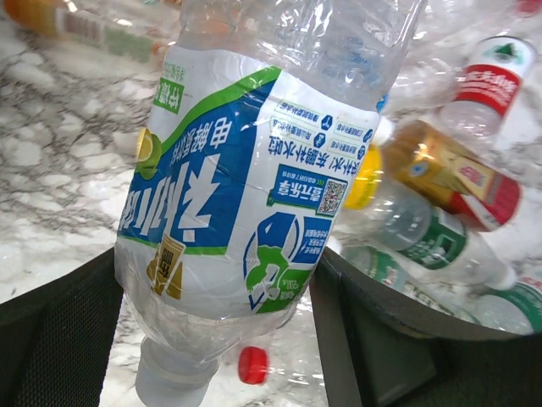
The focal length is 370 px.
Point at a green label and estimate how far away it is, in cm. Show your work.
Location: (437, 249)
Opposite edges: (419, 264), (457, 220)
Apparent span = √((457 − 419)² + (264 − 220)²) = 58 px
True span ≈ 5.8 cm
Depth = focal length × true span ÷ apparent span = 370 × 5.8 ÷ 58 = 37.0 cm
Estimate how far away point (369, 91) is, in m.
0.107
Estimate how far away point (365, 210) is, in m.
0.352
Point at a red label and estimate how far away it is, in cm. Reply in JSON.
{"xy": [489, 86], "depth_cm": 38.5}
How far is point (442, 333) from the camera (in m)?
0.063
